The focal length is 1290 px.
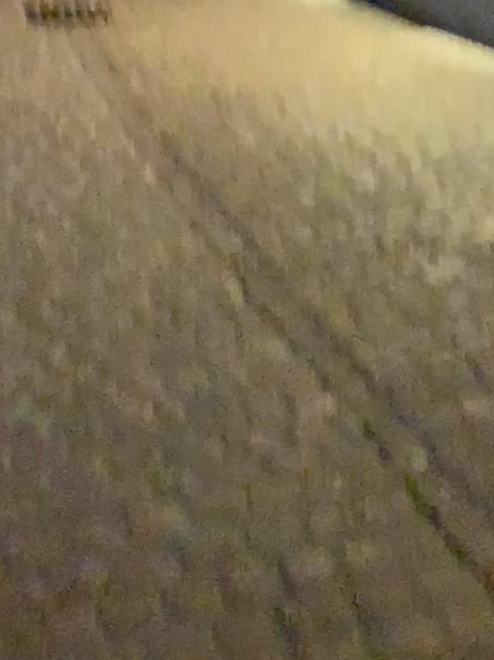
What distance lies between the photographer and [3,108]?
13.5 feet

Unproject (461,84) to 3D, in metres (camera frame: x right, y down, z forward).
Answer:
(0.71, -0.81, 4.19)

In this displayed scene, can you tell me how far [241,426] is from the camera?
2.54 metres

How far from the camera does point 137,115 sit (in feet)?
13.2

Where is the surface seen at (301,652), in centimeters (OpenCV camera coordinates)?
(8, 46, 192)

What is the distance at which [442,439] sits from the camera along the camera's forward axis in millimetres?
2483

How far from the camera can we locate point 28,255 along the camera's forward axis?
319 centimetres

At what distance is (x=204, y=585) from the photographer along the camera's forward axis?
81.4 inches

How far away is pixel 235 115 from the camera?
4.01 metres

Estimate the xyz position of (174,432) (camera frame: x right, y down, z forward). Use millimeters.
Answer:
(-136, 193, 2525)

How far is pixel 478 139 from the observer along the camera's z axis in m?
3.67

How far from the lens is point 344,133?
3812mm
